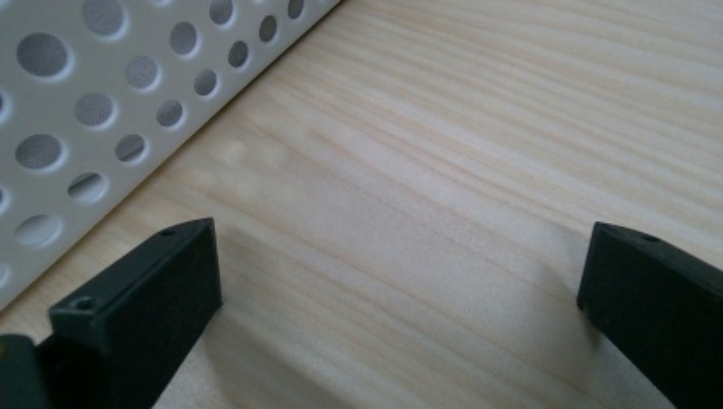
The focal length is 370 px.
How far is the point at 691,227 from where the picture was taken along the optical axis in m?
0.11

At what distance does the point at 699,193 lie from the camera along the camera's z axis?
112mm

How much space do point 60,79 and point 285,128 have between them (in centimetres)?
5.9

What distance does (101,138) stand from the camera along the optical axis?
102mm

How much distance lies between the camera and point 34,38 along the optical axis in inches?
3.24

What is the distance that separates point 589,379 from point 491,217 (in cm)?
4.7

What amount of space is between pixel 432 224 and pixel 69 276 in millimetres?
106

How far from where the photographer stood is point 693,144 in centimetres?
12.0

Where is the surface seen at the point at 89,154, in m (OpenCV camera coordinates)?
(-0.075, -0.014, 0.101)

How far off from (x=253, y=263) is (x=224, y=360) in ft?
0.09

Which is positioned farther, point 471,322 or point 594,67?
point 594,67

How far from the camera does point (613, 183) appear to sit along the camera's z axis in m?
0.11

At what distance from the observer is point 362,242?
0.11m

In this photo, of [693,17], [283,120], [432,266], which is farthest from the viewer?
[693,17]

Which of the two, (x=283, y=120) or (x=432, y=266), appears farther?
(x=283, y=120)

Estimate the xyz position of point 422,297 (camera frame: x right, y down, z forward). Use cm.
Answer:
(1.7, 2.5, 10.0)

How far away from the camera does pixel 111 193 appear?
0.11 m

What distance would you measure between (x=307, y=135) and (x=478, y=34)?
0.260 feet

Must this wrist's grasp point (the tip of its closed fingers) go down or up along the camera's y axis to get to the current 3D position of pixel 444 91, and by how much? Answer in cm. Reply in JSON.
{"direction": "up", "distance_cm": 4.7}

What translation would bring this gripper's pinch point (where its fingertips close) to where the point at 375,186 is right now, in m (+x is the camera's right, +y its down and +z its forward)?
(-0.004, -0.012, 0.002)

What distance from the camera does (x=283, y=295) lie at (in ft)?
0.33

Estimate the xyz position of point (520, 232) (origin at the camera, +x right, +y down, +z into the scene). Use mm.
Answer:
(47, 8, 108)

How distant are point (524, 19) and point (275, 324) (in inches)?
5.75

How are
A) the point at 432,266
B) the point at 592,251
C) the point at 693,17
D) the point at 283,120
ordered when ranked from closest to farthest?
the point at 592,251 < the point at 432,266 < the point at 283,120 < the point at 693,17

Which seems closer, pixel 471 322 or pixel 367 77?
pixel 471 322

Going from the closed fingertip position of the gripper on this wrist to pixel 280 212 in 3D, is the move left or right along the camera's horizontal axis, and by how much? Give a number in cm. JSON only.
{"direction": "left", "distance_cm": 3.3}

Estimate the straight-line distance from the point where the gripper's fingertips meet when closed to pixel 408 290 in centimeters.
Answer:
2.1
